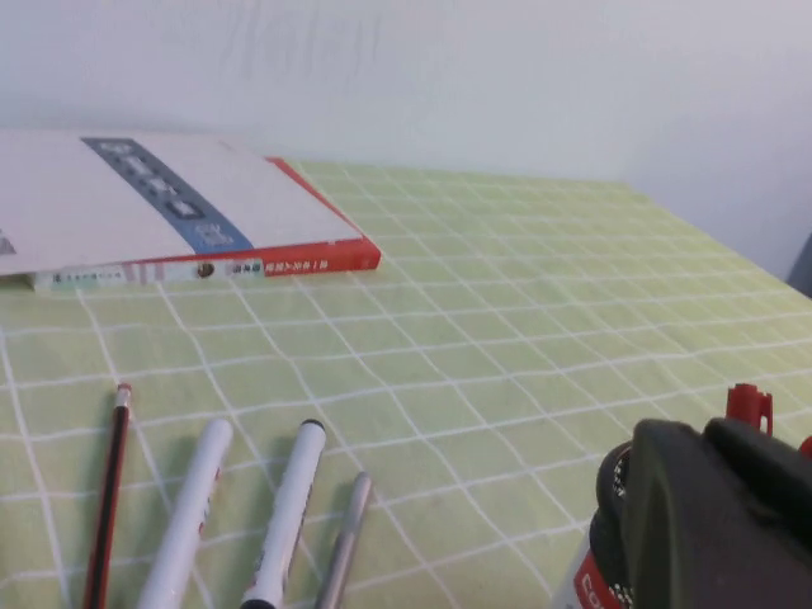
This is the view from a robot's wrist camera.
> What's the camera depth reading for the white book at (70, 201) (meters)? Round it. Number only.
0.51
